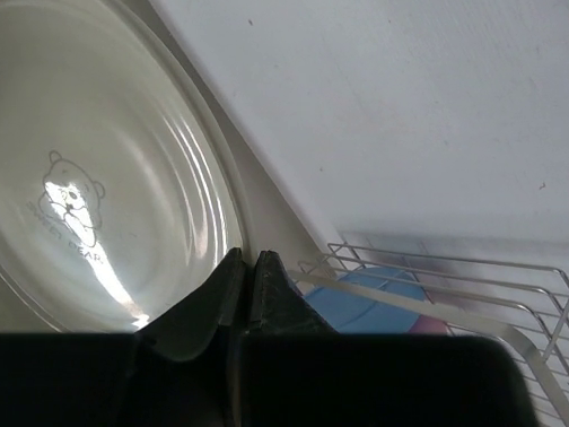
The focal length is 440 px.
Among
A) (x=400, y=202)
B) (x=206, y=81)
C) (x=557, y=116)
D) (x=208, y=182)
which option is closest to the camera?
(x=208, y=182)

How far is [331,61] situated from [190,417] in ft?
1.38

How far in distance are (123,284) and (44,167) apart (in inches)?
2.28

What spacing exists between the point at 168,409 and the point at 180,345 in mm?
22

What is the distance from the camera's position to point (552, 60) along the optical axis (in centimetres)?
27.9

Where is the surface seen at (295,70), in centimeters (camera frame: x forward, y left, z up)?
(48.9, -1.2, 15.8)

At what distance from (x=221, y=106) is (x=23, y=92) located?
55.6cm

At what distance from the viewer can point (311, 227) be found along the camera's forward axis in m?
0.76

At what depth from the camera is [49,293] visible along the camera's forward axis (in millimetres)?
210

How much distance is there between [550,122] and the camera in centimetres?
30.7

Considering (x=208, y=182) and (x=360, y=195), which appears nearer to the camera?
(x=208, y=182)

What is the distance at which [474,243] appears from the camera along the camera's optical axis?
0.46 metres

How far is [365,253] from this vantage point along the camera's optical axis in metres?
0.66

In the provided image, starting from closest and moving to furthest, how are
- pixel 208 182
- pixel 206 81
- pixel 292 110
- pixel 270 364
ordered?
pixel 270 364 → pixel 208 182 → pixel 292 110 → pixel 206 81

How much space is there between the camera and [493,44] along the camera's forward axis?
0.30m

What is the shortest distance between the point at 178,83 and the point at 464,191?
0.36m

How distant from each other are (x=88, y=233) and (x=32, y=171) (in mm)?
34

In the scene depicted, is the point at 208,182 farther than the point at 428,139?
No

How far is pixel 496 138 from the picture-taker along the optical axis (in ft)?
1.15

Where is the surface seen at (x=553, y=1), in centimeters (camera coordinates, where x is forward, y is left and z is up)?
(25.7, -15.5, 12.2)

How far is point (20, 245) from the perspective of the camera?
0.673ft

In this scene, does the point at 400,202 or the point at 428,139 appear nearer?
the point at 428,139

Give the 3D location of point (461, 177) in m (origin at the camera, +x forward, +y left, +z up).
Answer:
(0.408, -0.161, 0.033)
